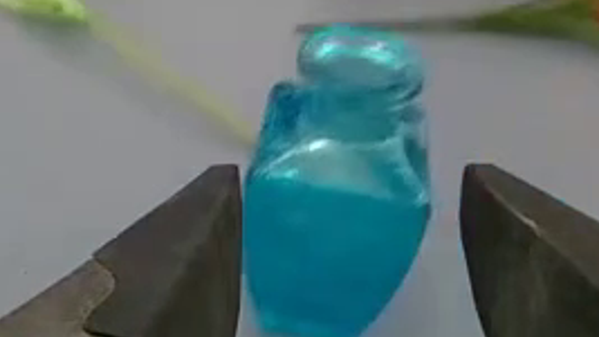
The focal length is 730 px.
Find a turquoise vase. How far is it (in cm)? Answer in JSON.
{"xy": [337, 187], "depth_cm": 25.3}
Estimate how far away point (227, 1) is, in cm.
56.9
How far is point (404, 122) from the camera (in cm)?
27.1
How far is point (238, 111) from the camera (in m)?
0.447
